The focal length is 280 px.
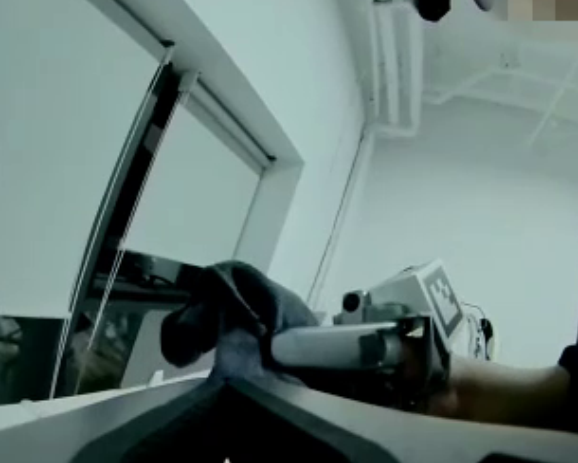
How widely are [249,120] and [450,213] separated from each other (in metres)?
1.959

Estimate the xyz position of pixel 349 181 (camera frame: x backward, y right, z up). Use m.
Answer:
(-2.399, 0.505, 0.412)

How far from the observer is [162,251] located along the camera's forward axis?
93.4 centimetres

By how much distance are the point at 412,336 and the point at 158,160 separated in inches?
33.74

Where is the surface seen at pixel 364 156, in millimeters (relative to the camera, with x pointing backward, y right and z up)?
(-2455, 655, 632)

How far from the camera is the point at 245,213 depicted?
4.580ft

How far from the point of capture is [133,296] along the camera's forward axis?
895mm

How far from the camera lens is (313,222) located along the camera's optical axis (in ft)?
5.813

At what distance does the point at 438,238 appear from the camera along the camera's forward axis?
232.2 cm

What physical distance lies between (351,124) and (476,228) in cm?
132.1

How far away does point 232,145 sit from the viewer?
117.5cm

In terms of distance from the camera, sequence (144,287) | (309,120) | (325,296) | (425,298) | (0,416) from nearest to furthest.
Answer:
(425,298), (0,416), (144,287), (309,120), (325,296)

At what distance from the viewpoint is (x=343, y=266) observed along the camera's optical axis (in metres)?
2.420

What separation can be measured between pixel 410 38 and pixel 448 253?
1582mm

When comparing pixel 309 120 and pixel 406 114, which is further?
pixel 406 114

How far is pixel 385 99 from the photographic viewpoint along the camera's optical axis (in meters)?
2.255

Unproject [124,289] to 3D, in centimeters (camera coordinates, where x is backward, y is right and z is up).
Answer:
(-85.1, -55.0, -19.9)

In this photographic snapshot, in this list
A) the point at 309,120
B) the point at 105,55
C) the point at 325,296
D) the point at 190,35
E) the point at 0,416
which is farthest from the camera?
the point at 325,296

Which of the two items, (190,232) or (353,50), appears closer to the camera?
(190,232)

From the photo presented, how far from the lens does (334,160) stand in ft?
6.220

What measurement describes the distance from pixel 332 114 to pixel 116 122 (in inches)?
52.04

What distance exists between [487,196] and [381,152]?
3.213 ft

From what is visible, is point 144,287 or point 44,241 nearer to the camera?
point 44,241
